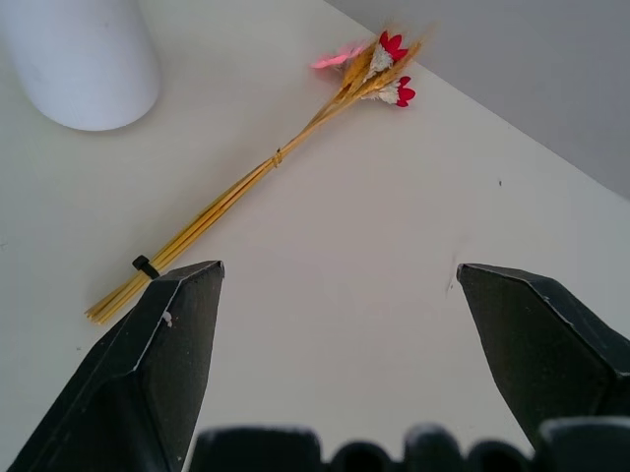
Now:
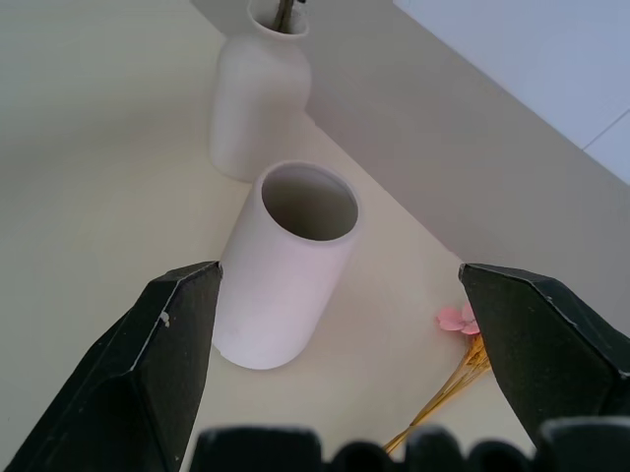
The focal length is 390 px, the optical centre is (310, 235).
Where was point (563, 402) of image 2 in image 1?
on the gripper
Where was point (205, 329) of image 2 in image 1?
on the gripper
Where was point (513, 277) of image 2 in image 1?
on the gripper
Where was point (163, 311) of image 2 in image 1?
on the gripper
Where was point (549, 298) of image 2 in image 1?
on the gripper
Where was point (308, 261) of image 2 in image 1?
out of view
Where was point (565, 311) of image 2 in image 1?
on the gripper
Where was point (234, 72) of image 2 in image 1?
out of view
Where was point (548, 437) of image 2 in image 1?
on the gripper
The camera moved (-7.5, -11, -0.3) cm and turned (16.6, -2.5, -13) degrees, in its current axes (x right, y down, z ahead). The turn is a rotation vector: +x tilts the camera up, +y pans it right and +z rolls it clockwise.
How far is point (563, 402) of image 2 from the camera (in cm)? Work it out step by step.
In image 1: it moves with the camera, so can't triangulate
Depth ~ 6.7 cm
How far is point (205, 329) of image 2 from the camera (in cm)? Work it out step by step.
In image 1: it moves with the camera, so can't triangulate
Depth ~ 9.1 cm
